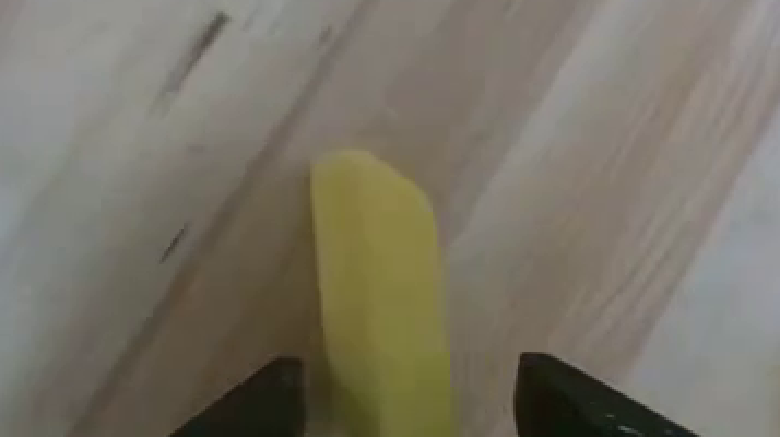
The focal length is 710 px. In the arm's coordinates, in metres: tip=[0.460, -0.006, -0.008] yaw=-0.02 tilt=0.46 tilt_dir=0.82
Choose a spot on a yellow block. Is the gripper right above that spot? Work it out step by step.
Yellow block: at (372, 213)
Going straight down, the gripper lands at: (415, 386)
Error right in the picture ≈ -0.011 m
Error up in the picture ≈ 0.026 m
Picture right, in the arm's axes = (cos(yaw), sin(yaw)) = (cos(-0.02), sin(-0.02)) = (1.000, -0.020)
Picture up, in the arm's axes = (-sin(yaw), cos(yaw)) = (0.020, 1.000)
Move = error right × picture right + error up × picture up = -0.011 × (1.000, -0.020) + 0.026 × (0.020, 1.000) = (-0.010, 0.026) m
Goal = tip + move = (0.460, -0.006) + (-0.010, 0.026) = (0.450, 0.020) m
Length of the move = √((-0.010)² + 0.026²) = 0.028 m
Lined up (within 0.02 m)? 0.028 ≥ 0.02, so no
